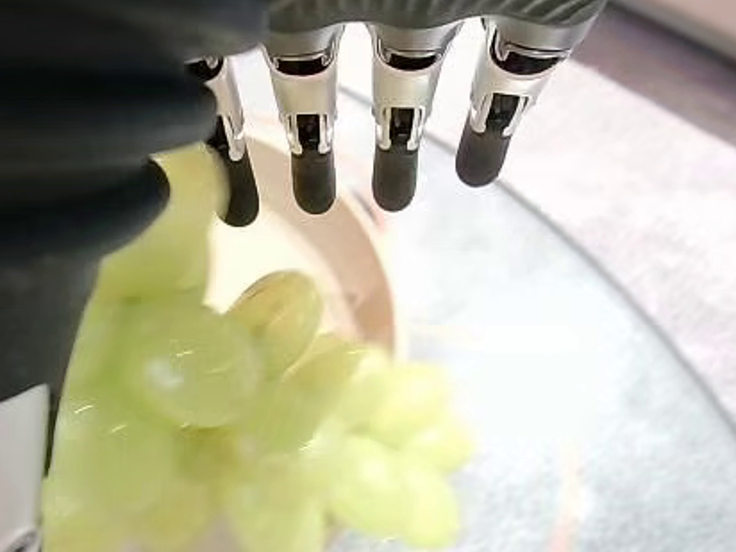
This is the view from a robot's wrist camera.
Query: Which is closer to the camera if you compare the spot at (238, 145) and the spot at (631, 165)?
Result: the spot at (238, 145)
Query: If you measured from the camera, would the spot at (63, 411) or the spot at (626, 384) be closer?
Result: the spot at (63, 411)
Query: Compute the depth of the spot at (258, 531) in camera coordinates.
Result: 5.4 inches
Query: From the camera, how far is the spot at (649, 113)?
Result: 39.4 inches
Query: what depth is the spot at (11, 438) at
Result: 2.3 inches
